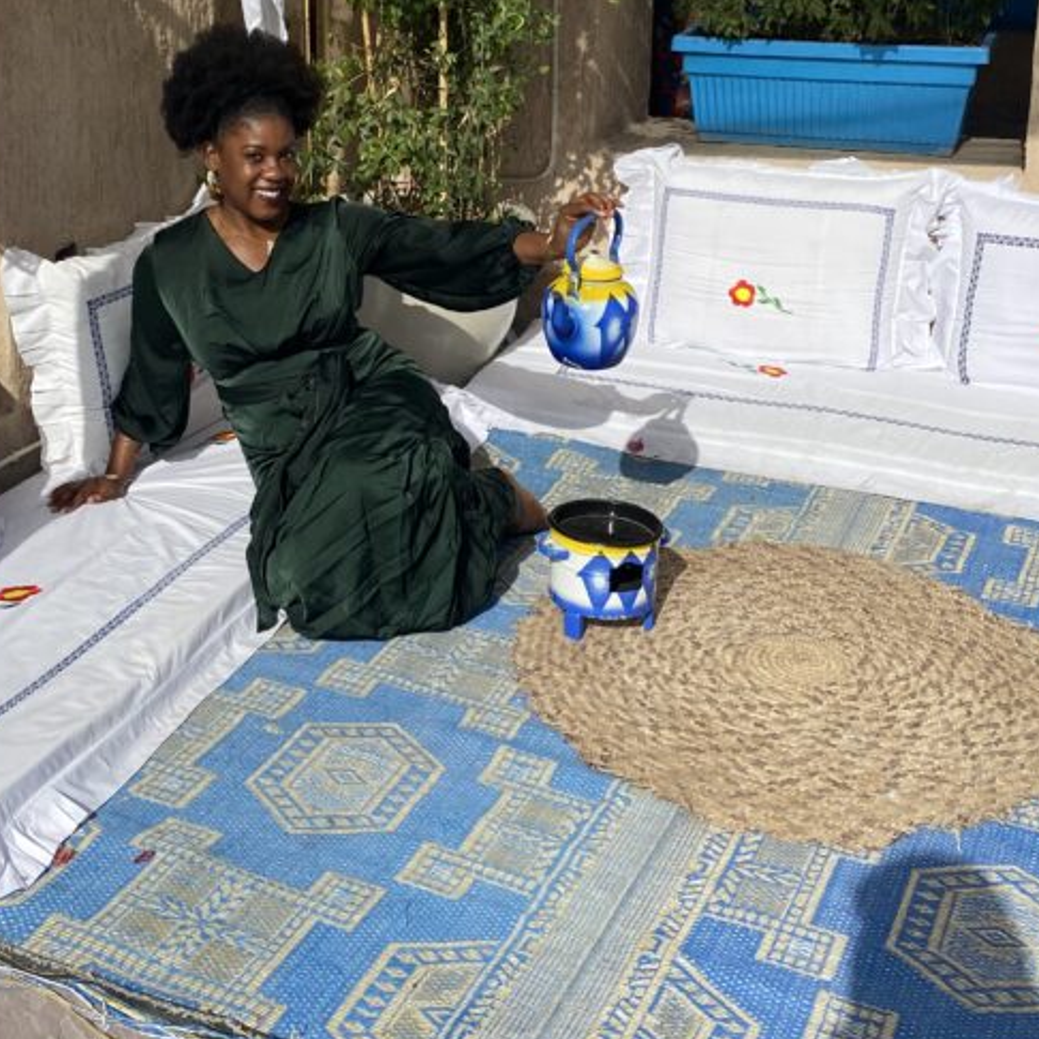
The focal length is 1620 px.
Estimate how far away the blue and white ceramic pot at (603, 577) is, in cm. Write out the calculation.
Edges: (578, 499), (578, 638)
Physical span ≈ 29.5 cm
Span in the image = 638 - 499 = 139 px
Depth = focal length · physical span / span in the image = 1620 · 29.5 / 139 = 343.8 cm
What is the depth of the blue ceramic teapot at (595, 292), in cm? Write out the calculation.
Edges: (580, 219), (603, 371)
Physical span ≈ 32.5 cm
Span in the image = √((603 - 580)² + (371 - 219)²) = 154 px
Depth = focal length · physical span / span in the image = 1620 · 32.5 / 154 = 341.9 cm
